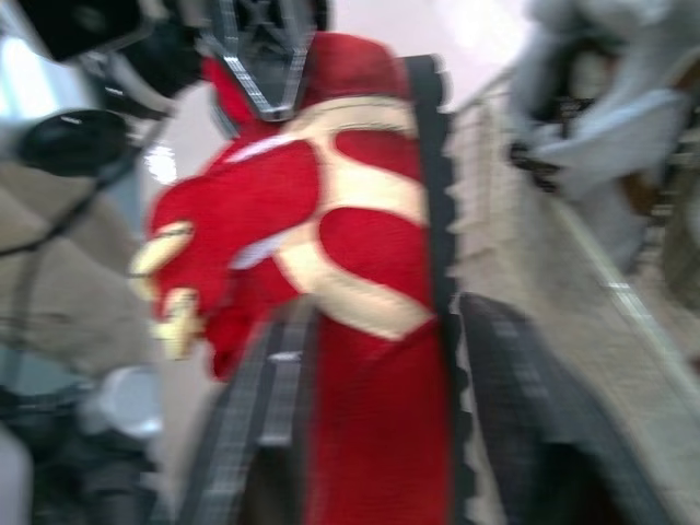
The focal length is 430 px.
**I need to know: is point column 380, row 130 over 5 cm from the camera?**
yes

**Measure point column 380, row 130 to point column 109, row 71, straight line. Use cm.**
21.7

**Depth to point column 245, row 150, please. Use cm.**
11.9

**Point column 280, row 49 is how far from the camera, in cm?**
12.5

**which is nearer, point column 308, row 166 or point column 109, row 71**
point column 308, row 166

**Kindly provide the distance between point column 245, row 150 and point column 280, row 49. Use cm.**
3.3

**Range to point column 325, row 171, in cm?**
11.7

